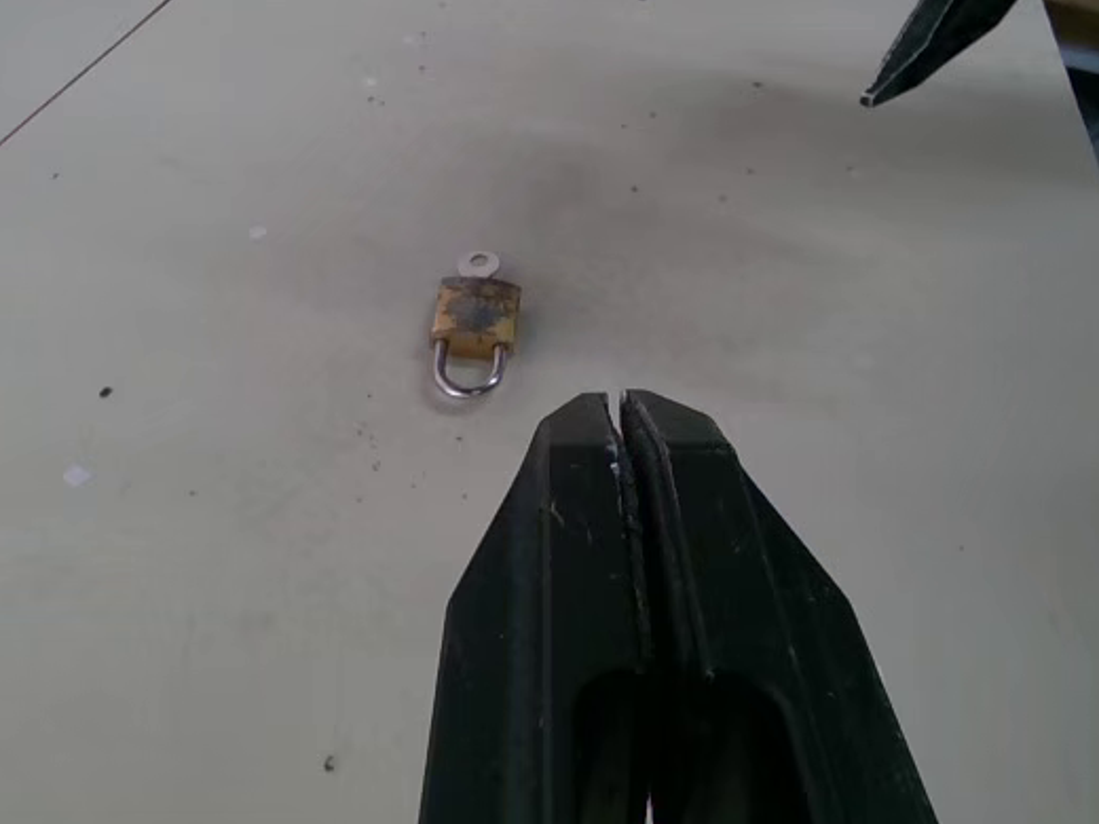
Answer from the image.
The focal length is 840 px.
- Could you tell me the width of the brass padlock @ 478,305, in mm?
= 22
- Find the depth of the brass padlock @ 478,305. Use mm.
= 235
